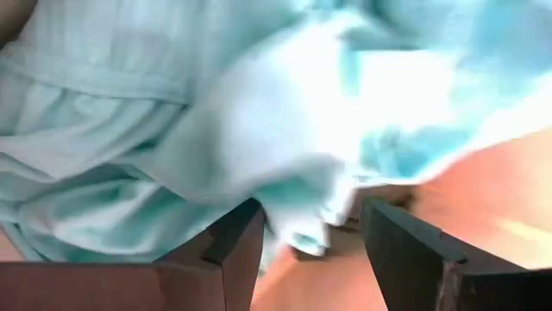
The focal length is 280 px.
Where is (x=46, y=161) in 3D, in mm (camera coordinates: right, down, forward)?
(-94, 1, 111)

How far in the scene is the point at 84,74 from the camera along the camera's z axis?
0.361 ft

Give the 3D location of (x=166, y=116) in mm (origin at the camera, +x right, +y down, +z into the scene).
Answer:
(-48, -18, 119)

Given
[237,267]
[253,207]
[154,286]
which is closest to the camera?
[154,286]

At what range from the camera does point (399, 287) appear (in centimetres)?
7.3

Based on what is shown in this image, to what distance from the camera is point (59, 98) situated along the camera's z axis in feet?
0.363

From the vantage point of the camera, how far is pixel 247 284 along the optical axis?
0.257ft

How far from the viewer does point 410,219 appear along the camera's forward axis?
0.260ft

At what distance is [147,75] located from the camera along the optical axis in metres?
0.115

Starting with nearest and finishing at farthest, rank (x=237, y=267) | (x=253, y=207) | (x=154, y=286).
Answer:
(x=154, y=286), (x=237, y=267), (x=253, y=207)

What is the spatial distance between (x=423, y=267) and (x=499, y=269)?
0.014 meters

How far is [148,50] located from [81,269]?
4.00 inches

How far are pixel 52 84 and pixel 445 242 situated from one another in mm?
145

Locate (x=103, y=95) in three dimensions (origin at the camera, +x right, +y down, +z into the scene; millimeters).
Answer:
(-71, -26, 112)

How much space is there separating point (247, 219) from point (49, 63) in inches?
4.03

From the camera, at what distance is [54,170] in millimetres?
112

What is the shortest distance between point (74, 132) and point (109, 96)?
2.0cm

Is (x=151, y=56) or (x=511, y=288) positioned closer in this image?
(x=511, y=288)

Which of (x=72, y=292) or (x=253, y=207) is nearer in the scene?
(x=72, y=292)

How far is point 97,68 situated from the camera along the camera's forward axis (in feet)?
0.364

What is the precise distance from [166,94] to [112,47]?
0.089ft

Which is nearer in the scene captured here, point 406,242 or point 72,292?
point 72,292

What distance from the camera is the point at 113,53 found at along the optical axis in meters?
0.112
